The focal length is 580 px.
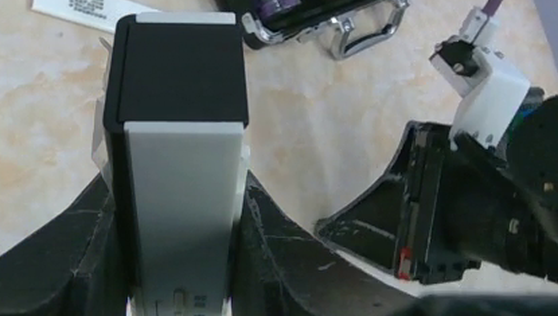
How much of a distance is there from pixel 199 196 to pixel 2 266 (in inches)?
1.36

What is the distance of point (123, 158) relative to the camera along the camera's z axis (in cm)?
9.1

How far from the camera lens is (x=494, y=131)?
386mm

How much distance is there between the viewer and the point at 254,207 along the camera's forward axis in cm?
11.3

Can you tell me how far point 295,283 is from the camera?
80 millimetres

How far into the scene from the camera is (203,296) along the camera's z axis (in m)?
0.13

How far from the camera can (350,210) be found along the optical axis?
1.454ft

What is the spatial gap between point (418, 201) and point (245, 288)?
0.987 ft

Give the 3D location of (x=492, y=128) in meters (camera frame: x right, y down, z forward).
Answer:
(0.129, -0.019, 0.386)

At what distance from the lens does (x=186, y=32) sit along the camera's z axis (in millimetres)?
99

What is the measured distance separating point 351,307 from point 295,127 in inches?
17.14

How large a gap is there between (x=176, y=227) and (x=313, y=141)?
38.3cm

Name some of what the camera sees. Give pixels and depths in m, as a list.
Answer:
- remote (179, 148): 0.091 m

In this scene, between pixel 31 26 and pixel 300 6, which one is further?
pixel 300 6

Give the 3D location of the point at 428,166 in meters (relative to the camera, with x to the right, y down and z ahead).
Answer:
(0.089, 0.004, 0.380)

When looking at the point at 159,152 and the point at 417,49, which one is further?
the point at 417,49

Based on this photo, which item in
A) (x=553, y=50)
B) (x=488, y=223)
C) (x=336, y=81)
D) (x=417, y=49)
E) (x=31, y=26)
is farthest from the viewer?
(x=553, y=50)

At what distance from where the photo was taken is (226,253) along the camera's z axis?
116mm
